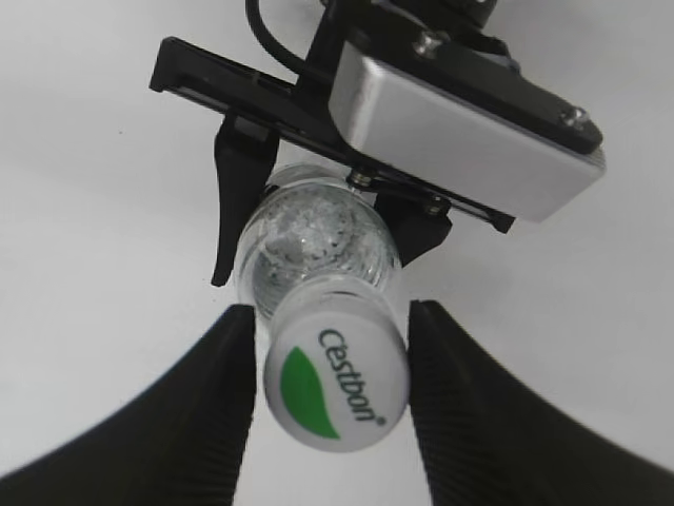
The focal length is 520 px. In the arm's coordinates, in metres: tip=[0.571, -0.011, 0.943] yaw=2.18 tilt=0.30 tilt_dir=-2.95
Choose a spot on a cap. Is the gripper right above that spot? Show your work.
Cap: pixel (335, 388)
Where the gripper would land: (334, 342)
Gap right in the image ~ -0.002 m
Gap up in the image ~ -0.005 m
Image right, in the arm's axes = (cos(yaw), sin(yaw)) = (cos(2.18), sin(2.18)) = (-0.572, 0.820)
Image up, in the arm's axes = (-sin(yaw), cos(yaw)) = (-0.820, -0.572)
Move = gap right * image right + gap up * image up = -0.002 * (-0.572, 0.820) + (-0.005) * (-0.820, -0.572) = (0.005, 0.001) m
New position = tip + move = (0.571, -0.011) + (0.005, 0.001) = (0.576, -0.010) m
Distance to move = sqrt(0.005**2 + 0.001**2) = 0.005 m
Lined up (within 0.02 m)? 0.005 < 0.02, so yes
